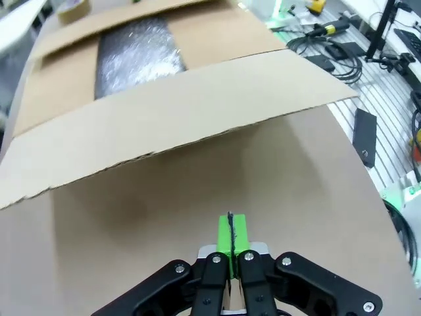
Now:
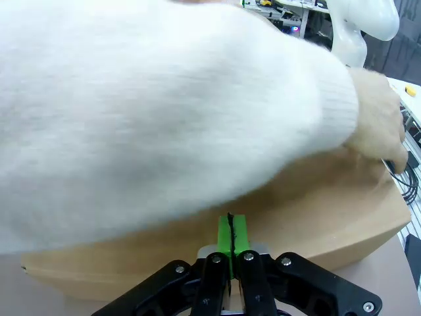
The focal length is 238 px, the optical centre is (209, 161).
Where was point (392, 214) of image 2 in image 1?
[261, 49]
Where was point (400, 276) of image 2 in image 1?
[321, 121]
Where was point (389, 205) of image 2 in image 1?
[259, 44]
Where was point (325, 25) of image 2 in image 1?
out of view
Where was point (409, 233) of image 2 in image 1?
[357, 107]
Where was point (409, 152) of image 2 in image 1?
[353, 43]
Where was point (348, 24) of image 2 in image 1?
out of view
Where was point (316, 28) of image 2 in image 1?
out of view
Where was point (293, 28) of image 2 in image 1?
out of view
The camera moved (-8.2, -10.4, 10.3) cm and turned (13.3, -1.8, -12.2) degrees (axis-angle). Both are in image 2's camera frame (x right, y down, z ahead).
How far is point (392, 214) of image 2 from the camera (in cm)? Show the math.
Match in image 1: (261, 49)
Lens distortion: too large to triangulate
Depth by eye ~ 17.3 cm
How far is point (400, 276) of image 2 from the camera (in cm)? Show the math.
Match in image 1: (321, 121)
Lens distortion: too large to triangulate
Depth by eye ~ 22.2 cm
